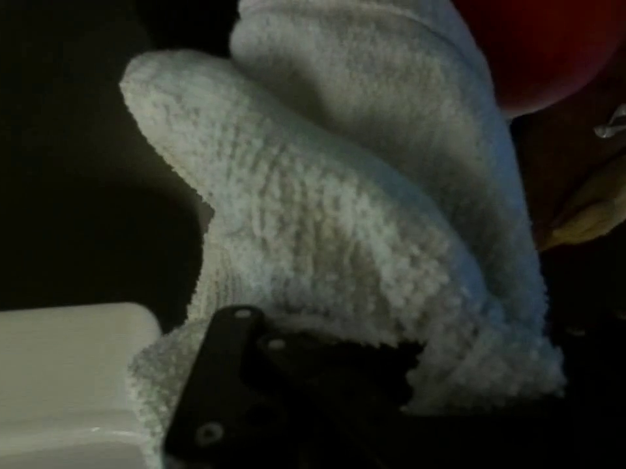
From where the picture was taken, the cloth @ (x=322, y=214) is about 4.8 inches away.
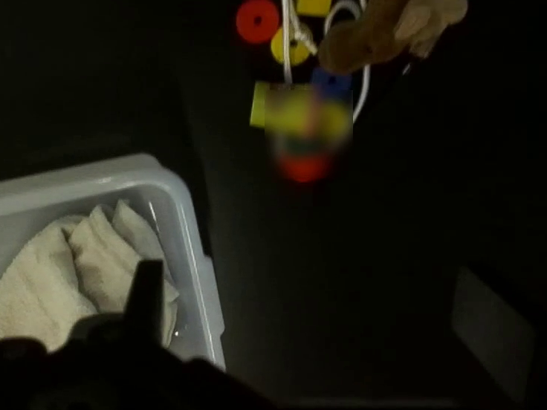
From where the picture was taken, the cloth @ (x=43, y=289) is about 18.1 inches away.
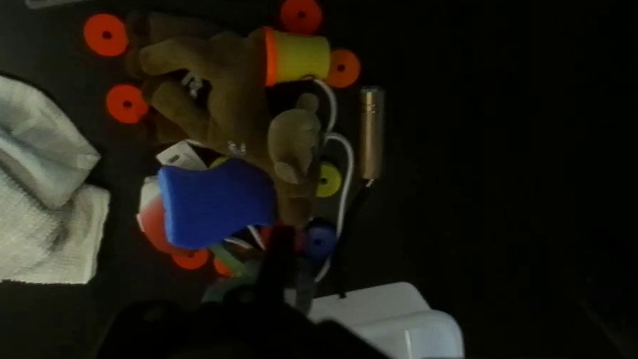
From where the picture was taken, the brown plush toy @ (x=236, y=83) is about 16.7 inches away.
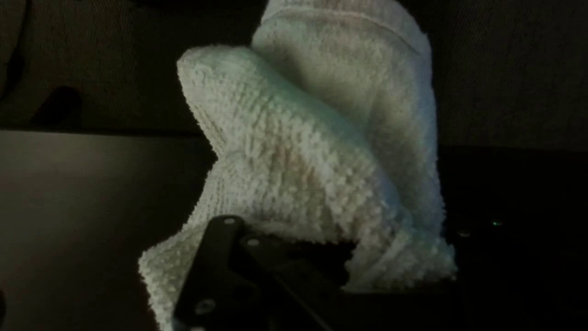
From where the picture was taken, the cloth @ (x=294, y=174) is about 4.8 inches away.
